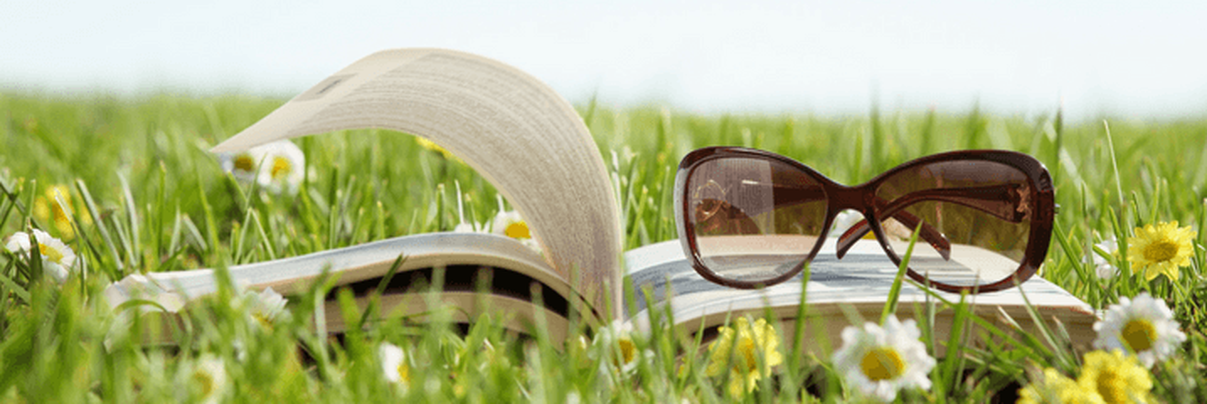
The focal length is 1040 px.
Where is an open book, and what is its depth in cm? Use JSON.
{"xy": [558, 217], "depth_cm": 35.3}
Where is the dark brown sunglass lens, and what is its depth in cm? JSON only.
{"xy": [960, 219], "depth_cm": 41.5}
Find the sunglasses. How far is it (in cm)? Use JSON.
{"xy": [894, 204], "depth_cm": 41.8}
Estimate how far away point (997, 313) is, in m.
0.327
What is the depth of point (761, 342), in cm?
30.9
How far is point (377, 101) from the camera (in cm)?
34.9
